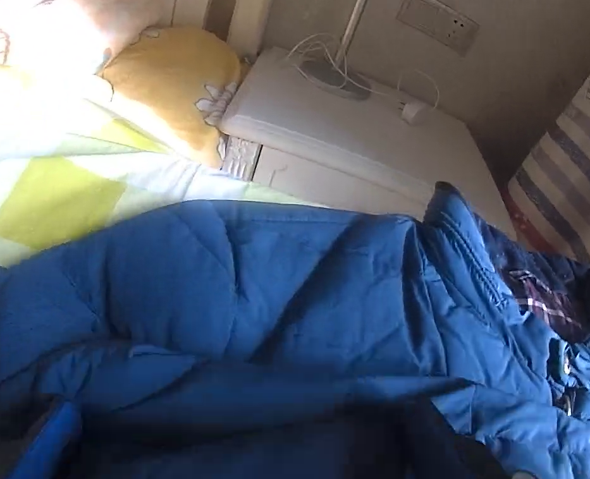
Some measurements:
Operator: Tell me which of the point at [75, 105] and the point at [499, 70] is more distant from the lens.
Robot: The point at [499, 70]
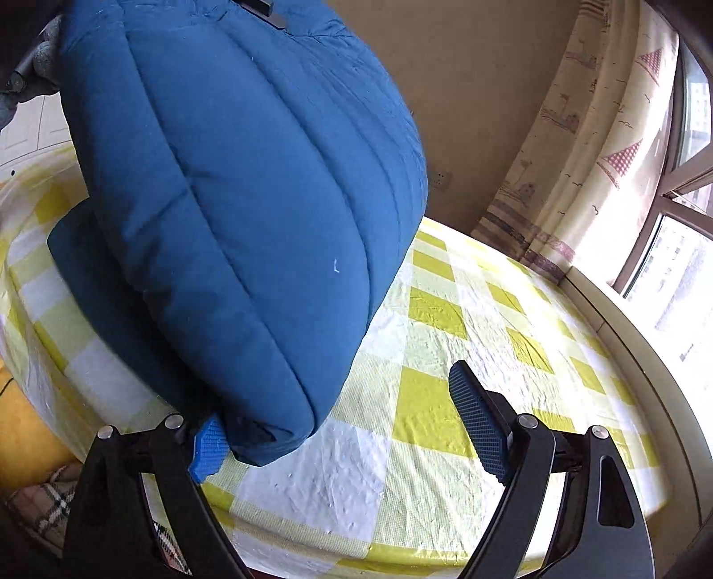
Operator: Tell me which of the point at [550, 413] and the point at [422, 407] is more distant from the lens.
Robot: The point at [550, 413]
